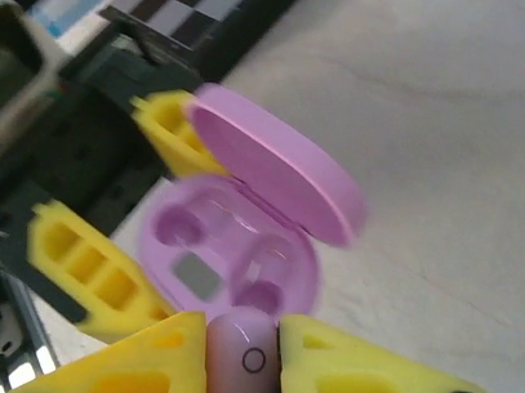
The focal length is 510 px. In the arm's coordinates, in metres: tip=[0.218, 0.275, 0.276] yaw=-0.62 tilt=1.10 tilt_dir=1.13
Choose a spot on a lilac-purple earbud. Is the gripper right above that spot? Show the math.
Lilac-purple earbud: at (243, 371)
Where the gripper would land: (243, 342)
Gap right in the image: about 0.002 m
Gap up in the image: about -0.006 m
Image right, in the arm's axes = (cos(yaw), sin(yaw)) = (cos(-0.62), sin(-0.62)) = (0.814, -0.581)
Image up, in the arm's axes = (-sin(yaw), cos(yaw)) = (0.581, 0.814)
Move = gap right * image right + gap up * image up = 0.002 * (0.814, -0.581) + (-0.006) * (0.581, 0.814) = (-0.002, -0.006) m
Goal = tip + move = (0.218, 0.275) + (-0.002, -0.006) = (0.216, 0.269) m
Distance to move = sqrt((-0.002)^2 + (-0.006)^2) = 0.006 m
Lined up (within 0.02 m)? 0.006 < 0.02, so yes
